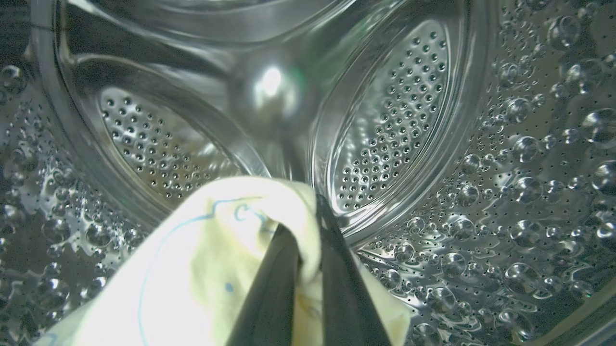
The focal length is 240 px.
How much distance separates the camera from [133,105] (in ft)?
0.936

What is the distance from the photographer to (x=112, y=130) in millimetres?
288

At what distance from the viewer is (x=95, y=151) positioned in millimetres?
282

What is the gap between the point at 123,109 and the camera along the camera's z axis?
0.942 ft

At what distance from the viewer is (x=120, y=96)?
281 millimetres

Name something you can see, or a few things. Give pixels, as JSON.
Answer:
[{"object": "washing machine", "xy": [395, 105]}]

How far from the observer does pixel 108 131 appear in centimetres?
28.6
